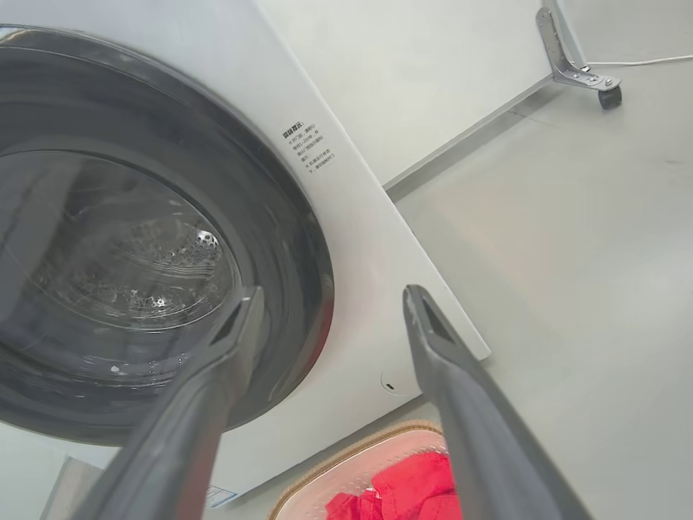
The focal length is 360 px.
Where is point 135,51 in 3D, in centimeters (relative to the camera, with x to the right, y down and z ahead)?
(-17.4, -17.2, 30.1)

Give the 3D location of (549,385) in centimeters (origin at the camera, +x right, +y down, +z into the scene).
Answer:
(30.3, 18.6, 51.5)

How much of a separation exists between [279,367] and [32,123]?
13.48 inches

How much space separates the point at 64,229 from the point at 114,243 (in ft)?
0.159

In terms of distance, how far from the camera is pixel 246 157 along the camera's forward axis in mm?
327

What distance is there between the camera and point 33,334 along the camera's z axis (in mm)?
415

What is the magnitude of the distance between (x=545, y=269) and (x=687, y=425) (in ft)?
1.067

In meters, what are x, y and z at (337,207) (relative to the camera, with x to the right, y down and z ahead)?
(-0.010, -0.057, 0.399)

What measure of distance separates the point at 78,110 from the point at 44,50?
4.5 centimetres

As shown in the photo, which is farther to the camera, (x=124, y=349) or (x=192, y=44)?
(x=124, y=349)

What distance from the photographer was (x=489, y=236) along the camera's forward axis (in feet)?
2.649

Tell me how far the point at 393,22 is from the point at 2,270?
854mm

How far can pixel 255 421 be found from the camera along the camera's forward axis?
0.536 meters

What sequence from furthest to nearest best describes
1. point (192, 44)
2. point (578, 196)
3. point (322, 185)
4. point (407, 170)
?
point (407, 170), point (578, 196), point (322, 185), point (192, 44)

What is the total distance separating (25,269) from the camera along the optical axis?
15.32 inches

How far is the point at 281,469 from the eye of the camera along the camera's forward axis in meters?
0.611

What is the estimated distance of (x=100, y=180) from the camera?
353 mm

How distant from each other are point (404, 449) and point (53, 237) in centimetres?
48.6

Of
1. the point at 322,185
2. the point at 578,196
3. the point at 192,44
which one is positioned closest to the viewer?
the point at 192,44

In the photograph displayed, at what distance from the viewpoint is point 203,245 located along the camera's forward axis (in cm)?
42.2

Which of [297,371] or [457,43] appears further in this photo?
[457,43]

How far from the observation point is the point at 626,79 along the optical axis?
2.952 ft

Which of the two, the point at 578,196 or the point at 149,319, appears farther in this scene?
the point at 578,196
